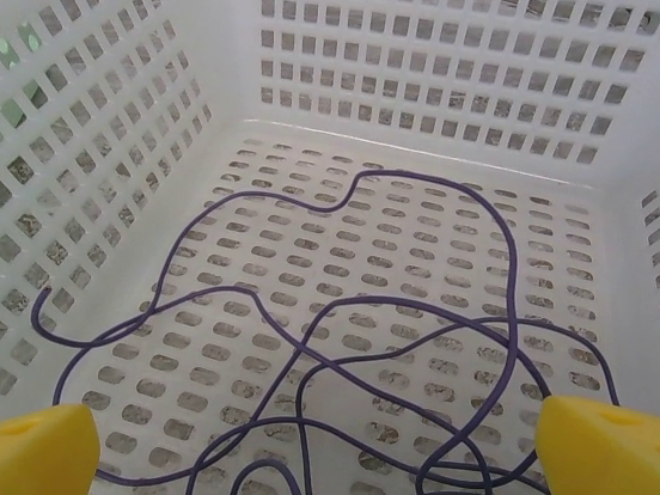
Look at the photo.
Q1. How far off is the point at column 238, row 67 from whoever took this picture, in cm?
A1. 22.8 centimetres

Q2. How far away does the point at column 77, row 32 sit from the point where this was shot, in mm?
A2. 160 millimetres

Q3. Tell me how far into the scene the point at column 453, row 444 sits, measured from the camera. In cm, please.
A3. 14.9 centimetres

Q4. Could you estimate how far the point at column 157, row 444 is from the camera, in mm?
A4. 146 millimetres

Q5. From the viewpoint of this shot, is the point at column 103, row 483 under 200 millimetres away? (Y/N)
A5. Y

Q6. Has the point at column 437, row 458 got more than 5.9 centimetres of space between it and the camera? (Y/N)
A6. Y

